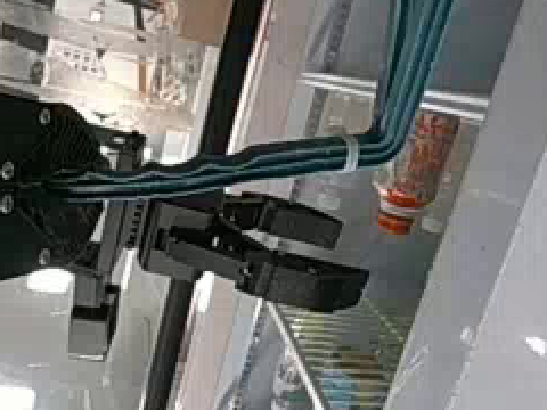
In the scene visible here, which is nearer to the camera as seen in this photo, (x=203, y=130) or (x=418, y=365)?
(x=418, y=365)

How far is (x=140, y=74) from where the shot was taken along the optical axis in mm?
653

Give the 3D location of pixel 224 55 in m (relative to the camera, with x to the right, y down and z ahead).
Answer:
(-0.065, -0.198, 0.646)

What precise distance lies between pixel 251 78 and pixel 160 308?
0.372 metres

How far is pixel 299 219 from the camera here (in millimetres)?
425

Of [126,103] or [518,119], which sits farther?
[126,103]

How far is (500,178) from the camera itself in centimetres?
22.1

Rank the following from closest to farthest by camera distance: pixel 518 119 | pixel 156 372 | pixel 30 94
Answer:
pixel 518 119 → pixel 30 94 → pixel 156 372

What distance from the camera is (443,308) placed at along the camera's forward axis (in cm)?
24.3

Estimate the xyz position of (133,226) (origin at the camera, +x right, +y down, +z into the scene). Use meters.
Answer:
(-0.097, 0.015, 0.342)

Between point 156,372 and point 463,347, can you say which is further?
point 156,372

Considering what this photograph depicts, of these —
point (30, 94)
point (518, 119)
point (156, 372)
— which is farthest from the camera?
point (156, 372)

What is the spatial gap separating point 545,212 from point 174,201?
21.8 cm

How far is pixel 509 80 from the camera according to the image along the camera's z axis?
222 millimetres

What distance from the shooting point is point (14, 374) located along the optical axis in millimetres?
722

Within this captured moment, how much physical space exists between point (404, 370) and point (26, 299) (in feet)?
1.992

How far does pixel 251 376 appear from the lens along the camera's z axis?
2.581 ft

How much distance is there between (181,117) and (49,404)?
48.2 cm

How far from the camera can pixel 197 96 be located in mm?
681

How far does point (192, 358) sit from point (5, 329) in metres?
0.272

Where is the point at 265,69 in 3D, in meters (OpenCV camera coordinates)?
(-0.011, -0.180, 0.649)

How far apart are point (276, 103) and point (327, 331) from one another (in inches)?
11.87

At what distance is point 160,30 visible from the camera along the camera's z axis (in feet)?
2.120
